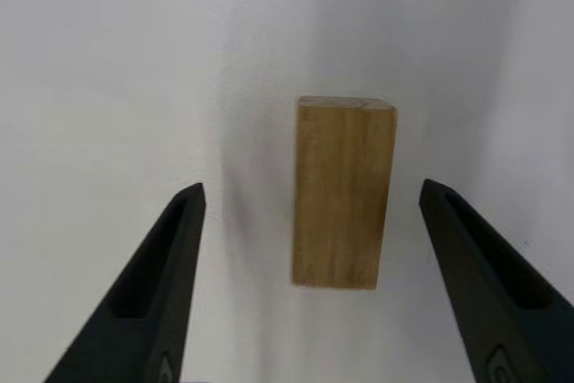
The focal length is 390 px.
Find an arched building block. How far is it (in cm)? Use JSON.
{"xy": [343, 195], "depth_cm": 11.8}
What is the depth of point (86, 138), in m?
0.145
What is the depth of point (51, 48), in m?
0.133
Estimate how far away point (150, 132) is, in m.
0.142
